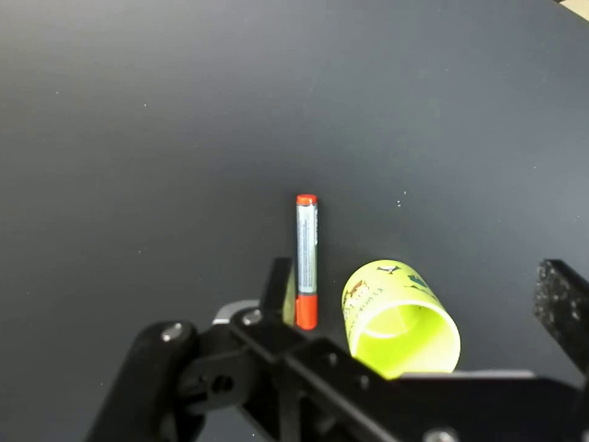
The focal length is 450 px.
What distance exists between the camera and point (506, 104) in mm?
389

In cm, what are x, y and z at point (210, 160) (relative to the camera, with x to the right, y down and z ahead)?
(-7.4, -5.3, 40.5)

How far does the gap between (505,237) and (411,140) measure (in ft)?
0.444

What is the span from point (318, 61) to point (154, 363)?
13.10 inches

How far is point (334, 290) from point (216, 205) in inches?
5.39

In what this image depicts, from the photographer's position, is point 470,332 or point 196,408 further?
point 470,332

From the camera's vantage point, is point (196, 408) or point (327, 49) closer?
point (196, 408)

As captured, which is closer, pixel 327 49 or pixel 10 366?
pixel 327 49

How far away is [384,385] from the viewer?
0.084 metres

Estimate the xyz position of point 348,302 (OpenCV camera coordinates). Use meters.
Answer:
(0.049, 0.072, 0.398)

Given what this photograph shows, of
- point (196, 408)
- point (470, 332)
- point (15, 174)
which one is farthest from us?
point (470, 332)

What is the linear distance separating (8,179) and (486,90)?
16.72 inches

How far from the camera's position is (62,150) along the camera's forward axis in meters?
0.405

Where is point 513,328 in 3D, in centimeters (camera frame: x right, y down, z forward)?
(22.6, 11.1, 44.7)

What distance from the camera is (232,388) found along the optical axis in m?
0.117

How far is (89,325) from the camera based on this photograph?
44.7cm

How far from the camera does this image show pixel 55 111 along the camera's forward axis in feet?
1.302

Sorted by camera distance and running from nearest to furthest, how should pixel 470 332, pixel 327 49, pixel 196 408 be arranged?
pixel 196 408, pixel 327 49, pixel 470 332

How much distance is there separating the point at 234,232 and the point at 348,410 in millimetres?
350

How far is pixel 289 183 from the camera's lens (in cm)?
40.9

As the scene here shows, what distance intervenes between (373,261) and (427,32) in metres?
0.209

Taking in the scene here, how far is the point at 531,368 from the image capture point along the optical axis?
460 mm

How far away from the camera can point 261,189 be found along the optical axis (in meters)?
0.411
